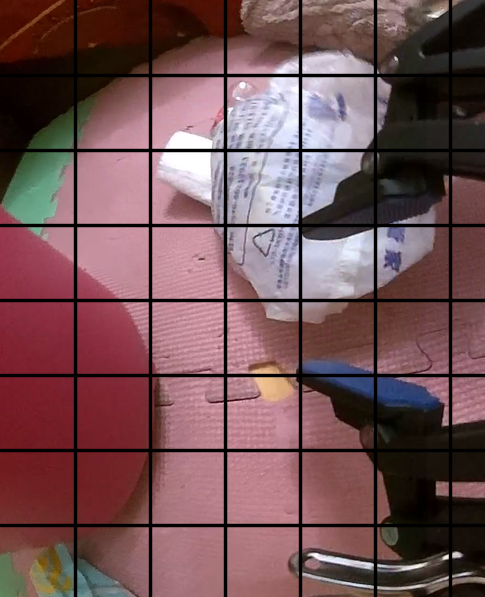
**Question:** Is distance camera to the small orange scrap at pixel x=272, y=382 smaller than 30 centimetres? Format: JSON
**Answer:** {"result": true}

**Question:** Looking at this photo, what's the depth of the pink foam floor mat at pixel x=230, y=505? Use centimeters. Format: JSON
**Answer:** {"result_cm": 16.8}

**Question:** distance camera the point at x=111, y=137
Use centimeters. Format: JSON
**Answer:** {"result_cm": 38.4}

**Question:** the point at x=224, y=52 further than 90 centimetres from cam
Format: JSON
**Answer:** {"result": false}

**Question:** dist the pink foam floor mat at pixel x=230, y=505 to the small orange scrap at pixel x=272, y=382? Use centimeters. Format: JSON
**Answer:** {"result_cm": 7.9}

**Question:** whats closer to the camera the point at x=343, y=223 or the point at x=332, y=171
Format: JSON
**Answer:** {"result": "point at x=343, y=223"}

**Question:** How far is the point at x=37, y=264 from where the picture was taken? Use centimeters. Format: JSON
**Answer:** {"result_cm": 13.5}

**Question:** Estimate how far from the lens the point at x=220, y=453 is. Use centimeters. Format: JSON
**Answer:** {"result_cm": 18.4}

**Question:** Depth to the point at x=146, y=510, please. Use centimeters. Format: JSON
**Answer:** {"result_cm": 18.2}

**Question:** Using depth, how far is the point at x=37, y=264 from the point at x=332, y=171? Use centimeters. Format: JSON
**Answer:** {"result_cm": 15.2}

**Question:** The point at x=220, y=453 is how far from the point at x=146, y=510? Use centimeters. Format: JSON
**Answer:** {"result_cm": 6.9}

